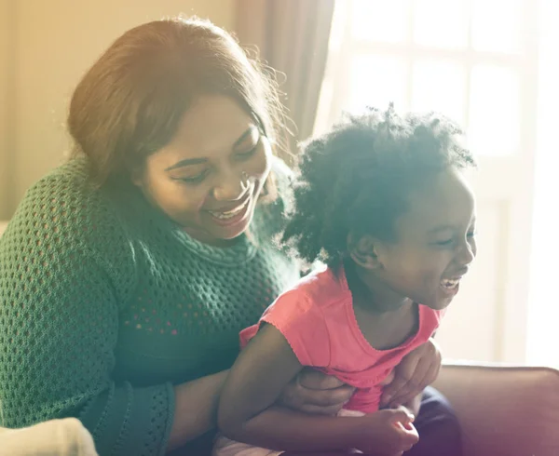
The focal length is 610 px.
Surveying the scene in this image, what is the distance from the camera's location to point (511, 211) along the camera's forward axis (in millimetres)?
2496

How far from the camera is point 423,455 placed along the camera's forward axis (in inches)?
43.6

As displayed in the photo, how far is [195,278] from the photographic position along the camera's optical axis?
109cm

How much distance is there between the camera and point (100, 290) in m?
0.94

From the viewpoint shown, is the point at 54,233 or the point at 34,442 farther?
the point at 54,233

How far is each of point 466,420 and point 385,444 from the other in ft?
1.13

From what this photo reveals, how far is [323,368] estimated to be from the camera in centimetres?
100

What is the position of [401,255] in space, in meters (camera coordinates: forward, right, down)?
(0.94, 0.19, 0.04)

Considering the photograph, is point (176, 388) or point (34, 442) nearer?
point (34, 442)

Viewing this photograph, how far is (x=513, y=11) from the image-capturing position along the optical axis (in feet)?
8.06

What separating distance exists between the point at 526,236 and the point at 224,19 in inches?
58.3

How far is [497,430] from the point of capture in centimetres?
122

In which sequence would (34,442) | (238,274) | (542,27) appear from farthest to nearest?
(542,27) > (238,274) > (34,442)

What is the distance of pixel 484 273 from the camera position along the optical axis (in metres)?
2.54

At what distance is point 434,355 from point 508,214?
1.55m

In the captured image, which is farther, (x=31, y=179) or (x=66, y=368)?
(x=31, y=179)

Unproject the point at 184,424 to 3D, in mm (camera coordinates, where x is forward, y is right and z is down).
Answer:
(991, -154, 320)

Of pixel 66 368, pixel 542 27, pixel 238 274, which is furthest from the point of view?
pixel 542 27

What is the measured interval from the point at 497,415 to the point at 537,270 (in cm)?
139

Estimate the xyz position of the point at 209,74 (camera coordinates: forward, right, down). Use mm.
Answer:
(1007, -116, -253)

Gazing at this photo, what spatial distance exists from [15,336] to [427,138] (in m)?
0.70

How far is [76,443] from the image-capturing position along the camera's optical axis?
2.27ft

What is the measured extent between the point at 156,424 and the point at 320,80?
1345mm
